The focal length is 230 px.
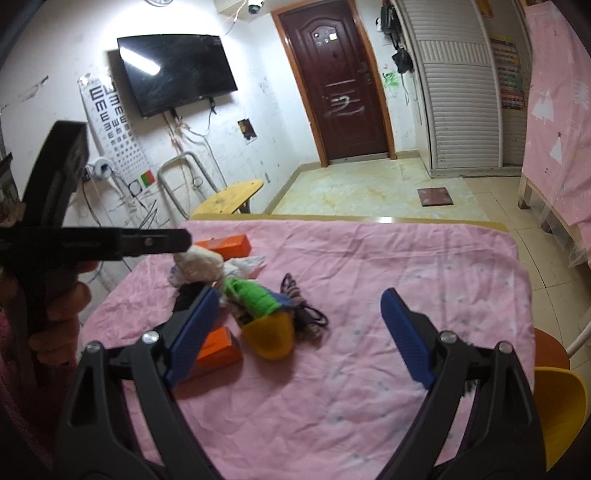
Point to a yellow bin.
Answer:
[562, 414]

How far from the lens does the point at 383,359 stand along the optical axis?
0.453 feet

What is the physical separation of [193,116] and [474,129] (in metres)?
2.20

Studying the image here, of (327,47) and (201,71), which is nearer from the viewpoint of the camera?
(201,71)

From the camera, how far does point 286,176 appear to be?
246.2 cm

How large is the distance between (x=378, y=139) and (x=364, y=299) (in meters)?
2.57

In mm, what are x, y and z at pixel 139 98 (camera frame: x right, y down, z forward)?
(-805, -677, 778)

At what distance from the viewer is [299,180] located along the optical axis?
256.3 centimetres

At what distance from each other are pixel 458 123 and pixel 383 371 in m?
2.06

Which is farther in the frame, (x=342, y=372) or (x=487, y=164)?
(x=487, y=164)

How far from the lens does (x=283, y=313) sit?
6.55 inches

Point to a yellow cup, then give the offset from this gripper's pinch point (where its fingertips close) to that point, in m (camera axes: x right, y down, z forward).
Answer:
(270, 334), offset (-0.023, 0.039, 0.027)

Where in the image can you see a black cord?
(307,307)

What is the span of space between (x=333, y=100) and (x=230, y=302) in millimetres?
2593

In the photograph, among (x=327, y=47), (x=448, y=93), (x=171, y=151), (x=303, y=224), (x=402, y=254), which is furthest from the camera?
(x=327, y=47)

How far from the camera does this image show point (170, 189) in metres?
1.07

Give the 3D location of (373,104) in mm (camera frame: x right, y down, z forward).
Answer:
(811, -1407, 2114)

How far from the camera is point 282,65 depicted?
2.04 meters

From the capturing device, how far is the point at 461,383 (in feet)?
0.15

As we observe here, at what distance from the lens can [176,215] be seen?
1137mm
